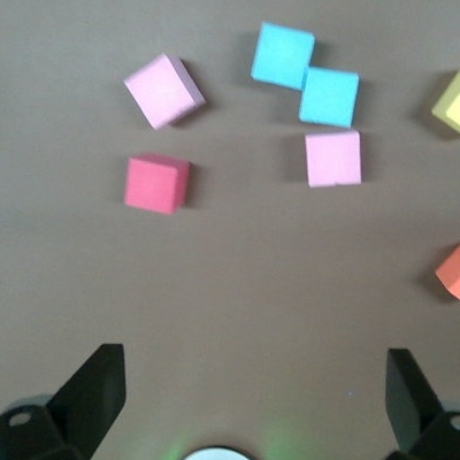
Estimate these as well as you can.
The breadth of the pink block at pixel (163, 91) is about 0.07 metres.
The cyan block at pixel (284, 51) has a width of 0.06 metres.
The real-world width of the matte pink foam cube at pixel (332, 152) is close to 0.06 metres.
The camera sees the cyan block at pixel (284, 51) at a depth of 0.50 metres.
